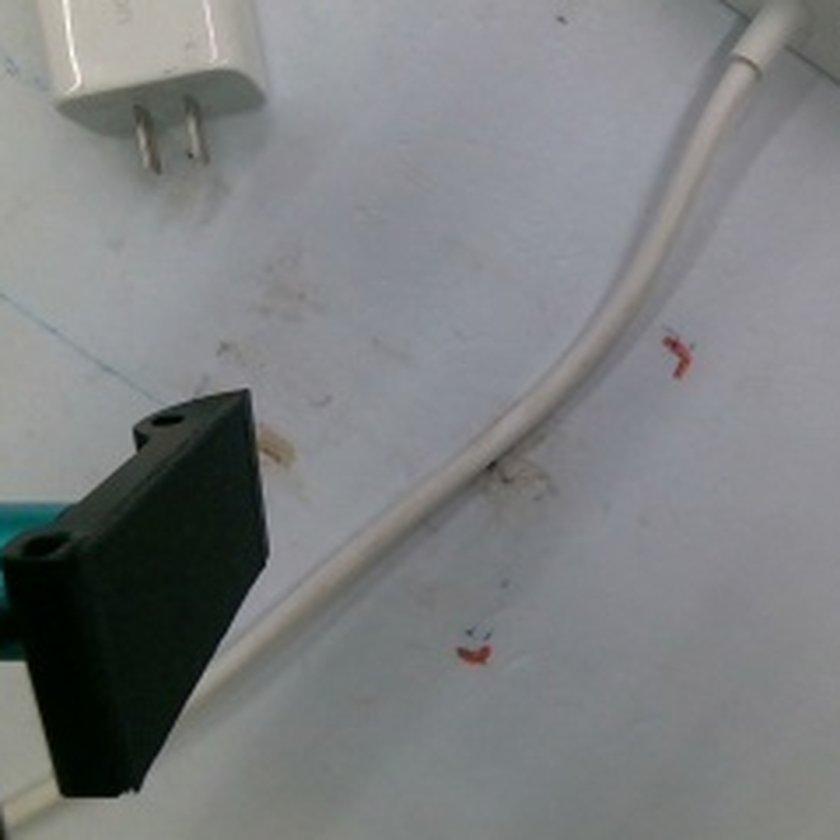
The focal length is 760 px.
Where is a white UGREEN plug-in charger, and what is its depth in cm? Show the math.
Location: (155, 61)
Edge pixels: (54, 85), (264, 85)
Span in the image = 264 - 54 = 210 px
Physical span ≈ 4.7 cm
Distance from the camera = focal length * physical span / span in the image = 760 * 4.7 / 210 = 17.0 cm
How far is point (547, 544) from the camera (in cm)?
20.4
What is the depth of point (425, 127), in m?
0.20
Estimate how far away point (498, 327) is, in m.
0.20
